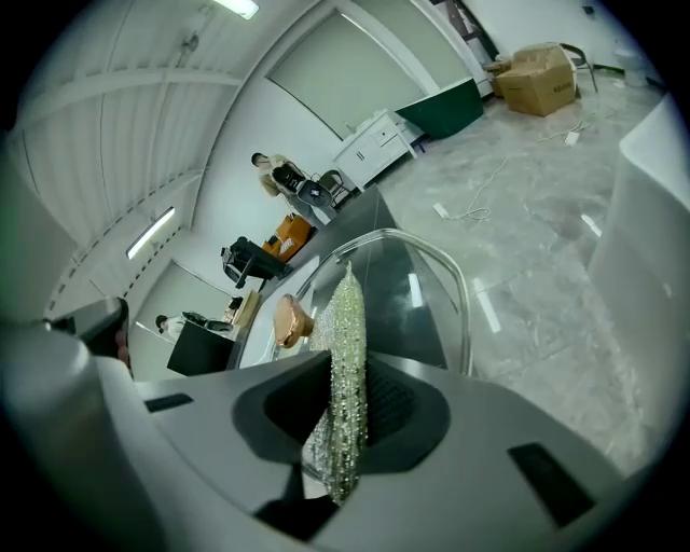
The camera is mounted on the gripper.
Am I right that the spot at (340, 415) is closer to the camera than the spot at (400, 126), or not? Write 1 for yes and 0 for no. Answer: 1
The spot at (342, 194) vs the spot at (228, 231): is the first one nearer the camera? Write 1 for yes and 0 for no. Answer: 1
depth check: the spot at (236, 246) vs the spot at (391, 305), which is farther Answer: the spot at (236, 246)
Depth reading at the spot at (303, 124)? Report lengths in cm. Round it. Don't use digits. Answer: two hundred eleven centimetres
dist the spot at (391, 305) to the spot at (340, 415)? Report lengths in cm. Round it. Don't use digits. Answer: eleven centimetres
